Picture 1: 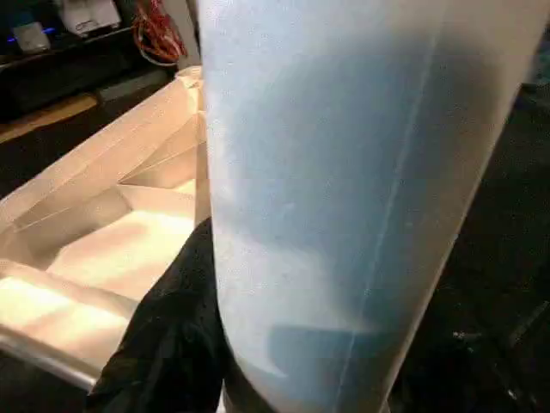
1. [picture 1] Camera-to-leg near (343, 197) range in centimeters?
About 4.8 cm
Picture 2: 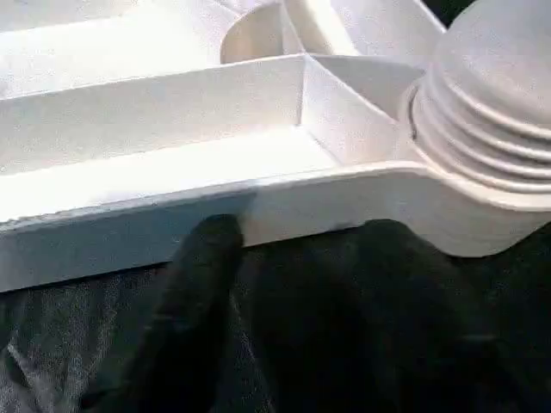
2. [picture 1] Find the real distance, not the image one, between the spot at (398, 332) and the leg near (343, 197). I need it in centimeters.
About 3.2 cm
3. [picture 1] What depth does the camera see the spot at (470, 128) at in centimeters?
About 4.4 cm
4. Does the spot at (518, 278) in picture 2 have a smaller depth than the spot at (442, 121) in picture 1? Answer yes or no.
No
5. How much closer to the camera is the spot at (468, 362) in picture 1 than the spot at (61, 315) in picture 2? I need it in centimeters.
7.4 cm
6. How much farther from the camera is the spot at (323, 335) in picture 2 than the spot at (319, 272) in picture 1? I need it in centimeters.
7.3 cm
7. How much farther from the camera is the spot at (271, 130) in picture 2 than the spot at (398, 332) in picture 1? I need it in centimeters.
13.0 cm
